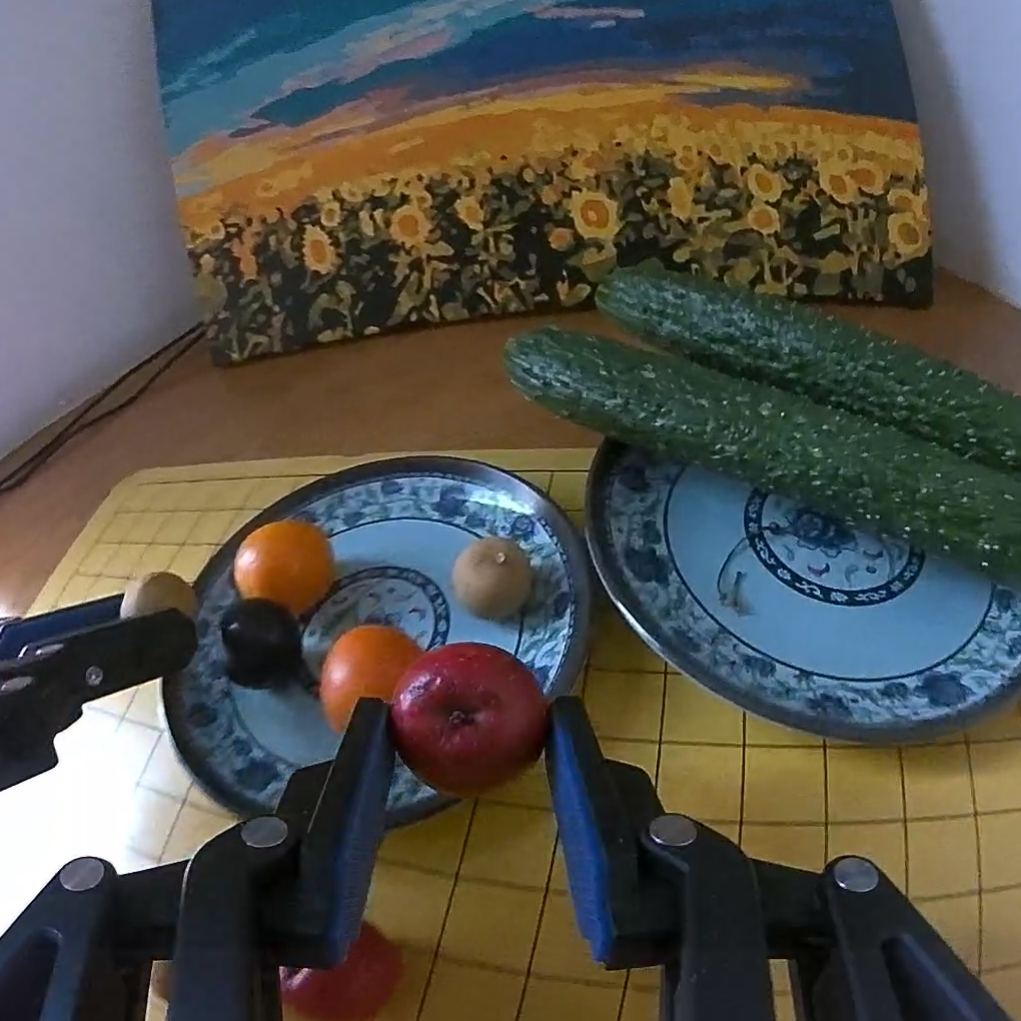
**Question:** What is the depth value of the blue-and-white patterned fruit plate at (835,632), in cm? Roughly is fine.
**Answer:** 16 centimeters

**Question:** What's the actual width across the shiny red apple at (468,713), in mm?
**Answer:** 28 millimeters

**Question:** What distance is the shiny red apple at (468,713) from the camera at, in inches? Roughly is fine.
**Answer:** 4 inches

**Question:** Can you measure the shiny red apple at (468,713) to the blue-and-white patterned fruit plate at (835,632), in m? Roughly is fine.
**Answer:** 0.12 meters

